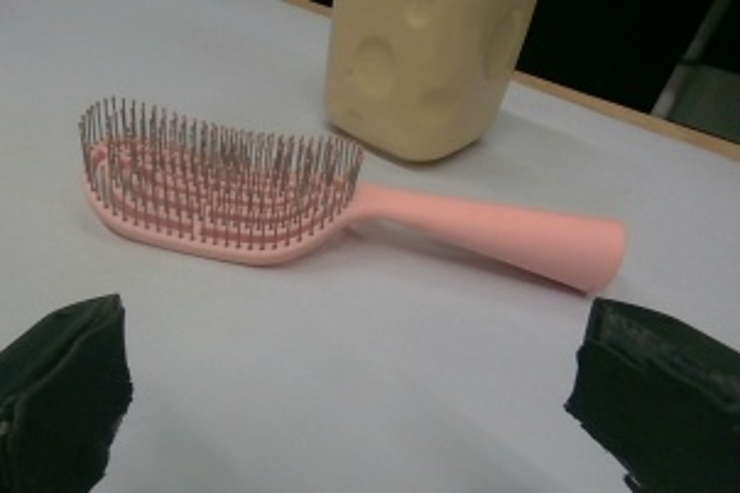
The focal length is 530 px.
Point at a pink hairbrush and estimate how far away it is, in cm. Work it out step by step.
Position in the image: (211, 190)
Edges: (84, 165), (620, 258)
Size in pixels = sqrt((620 - 84)^2 + (258 - 165)^2) = 544 px
Actual size: about 22.2 cm
Depth = focal length * actual size / size in pixels = 530 * 22.2 / 544 = 21.6 cm
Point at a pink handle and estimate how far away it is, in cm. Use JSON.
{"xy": [564, 246], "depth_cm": 20.7}
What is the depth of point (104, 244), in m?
0.217
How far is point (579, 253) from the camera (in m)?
0.206
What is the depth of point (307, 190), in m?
0.231
